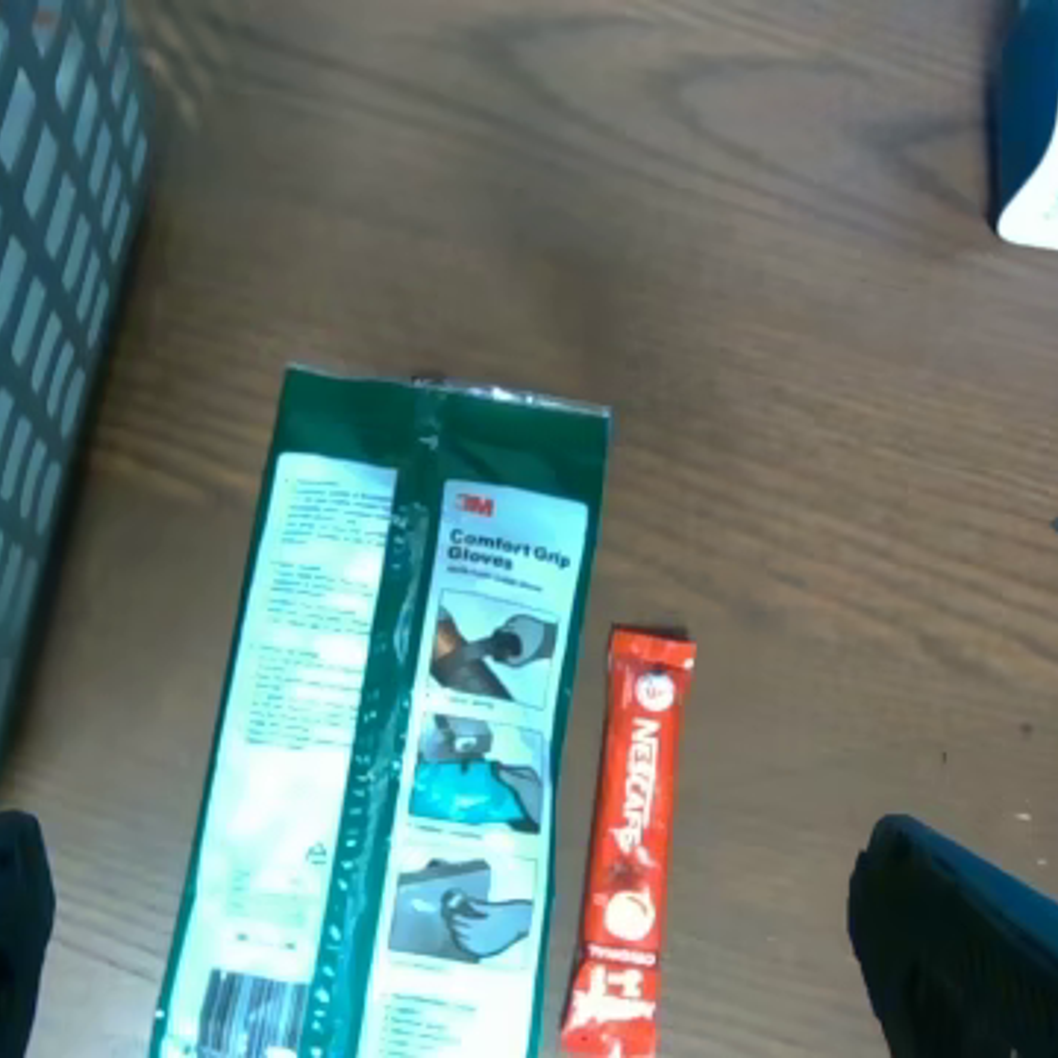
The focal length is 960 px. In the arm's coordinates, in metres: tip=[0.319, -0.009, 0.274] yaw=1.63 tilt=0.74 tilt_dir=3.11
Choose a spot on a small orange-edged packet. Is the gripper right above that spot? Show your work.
Small orange-edged packet: pixel (650, 709)
Going straight down, the gripper lands at: (383, 818)
Offset right in the image ≈ 0.103 m
Offset up in the image ≈ 0.041 m
Image right, in the arm's axes = (cos(yaw), sin(yaw)) = (cos(1.63), sin(1.63)) = (-0.059, 0.998)
Image up, in the arm's axes = (-sin(yaw), cos(yaw)) = (-0.998, -0.059)
Move = offset right × image right + offset up × image up = 0.103 × (-0.059, 0.998) + 0.041 × (-0.998, -0.059) = (-0.047, 0.100) m
Goal = tip + move = (0.319, -0.009) + (-0.047, 0.100) = (0.272, 0.091) m
Length of the move = √((-0.047)² + 0.100²) = 0.110 m
Lined up (within 0.02 m)? 0.110 ≥ 0.02, so no
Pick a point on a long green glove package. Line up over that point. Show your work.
Long green glove package: pixel (362, 921)
Going straight down, the gripper lands at: (383, 818)
Offset right in the image ≈ -0.006 m
Offset up in the image ≈ -0.036 m
Image right, in the arm's axes = (cos(yaw), sin(yaw)) = (cos(1.63), sin(1.63)) = (-0.059, 0.998)
Image up, in the arm's axes = (-sin(yaw), cos(yaw)) = (-0.998, -0.059)
Move = offset right × image right + offset up × image up = -0.006 × (-0.059, 0.998) + (-0.036) × (-0.998, -0.059) = (0.036, -0.004) m
Goal = tip + move = (0.319, -0.009) + (0.036, -0.004) = (0.355, -0.013) m
Length of the move = √(0.036² + (-0.004)²) = 0.036 m
Lined up before the move (within 0.02 m)? 0.036 ≥ 0.02, so no
